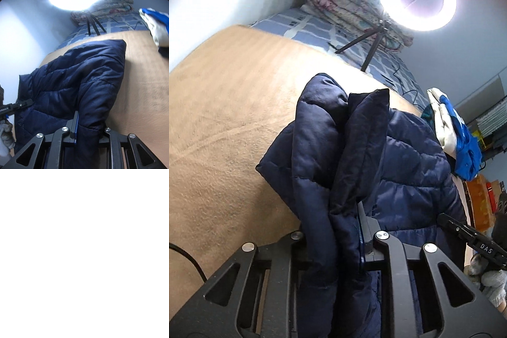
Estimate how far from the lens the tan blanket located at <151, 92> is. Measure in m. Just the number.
0.136
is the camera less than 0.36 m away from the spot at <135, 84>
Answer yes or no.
yes
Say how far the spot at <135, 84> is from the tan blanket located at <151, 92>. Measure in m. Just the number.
0.044
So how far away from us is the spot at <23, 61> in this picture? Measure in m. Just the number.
0.462
